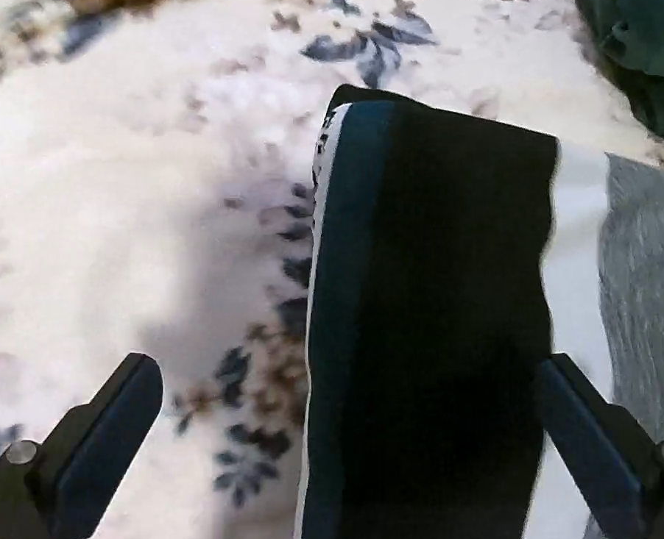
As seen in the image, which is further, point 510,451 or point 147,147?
point 147,147

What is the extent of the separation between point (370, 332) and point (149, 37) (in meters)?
0.256

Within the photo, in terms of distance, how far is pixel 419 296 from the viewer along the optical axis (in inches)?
5.51

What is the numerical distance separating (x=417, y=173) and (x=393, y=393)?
74 millimetres

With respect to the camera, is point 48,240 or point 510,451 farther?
point 48,240

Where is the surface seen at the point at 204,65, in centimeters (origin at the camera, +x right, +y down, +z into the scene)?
(-8.4, -13.0, 26.2)

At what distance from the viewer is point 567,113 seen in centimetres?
29.7

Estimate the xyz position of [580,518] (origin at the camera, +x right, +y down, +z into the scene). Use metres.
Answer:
(0.085, 0.090, 0.123)

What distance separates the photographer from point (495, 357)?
135mm

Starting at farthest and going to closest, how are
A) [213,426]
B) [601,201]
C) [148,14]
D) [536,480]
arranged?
[148,14] > [213,426] > [601,201] > [536,480]

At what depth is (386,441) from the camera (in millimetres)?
131

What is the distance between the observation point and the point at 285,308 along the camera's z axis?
0.232 meters

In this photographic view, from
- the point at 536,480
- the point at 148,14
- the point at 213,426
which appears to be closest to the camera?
the point at 536,480

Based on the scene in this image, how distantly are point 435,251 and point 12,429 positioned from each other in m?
0.226

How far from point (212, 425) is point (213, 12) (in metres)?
0.269

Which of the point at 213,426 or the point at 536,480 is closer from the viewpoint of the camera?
the point at 536,480

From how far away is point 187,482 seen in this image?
195 mm

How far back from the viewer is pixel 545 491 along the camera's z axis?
0.125 m

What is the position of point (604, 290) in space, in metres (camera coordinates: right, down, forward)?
(0.100, 0.010, 0.146)

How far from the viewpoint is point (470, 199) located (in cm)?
14.9

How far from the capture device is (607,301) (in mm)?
144

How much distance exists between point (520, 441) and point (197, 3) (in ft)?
1.082

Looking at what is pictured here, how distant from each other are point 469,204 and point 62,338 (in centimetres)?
20.4
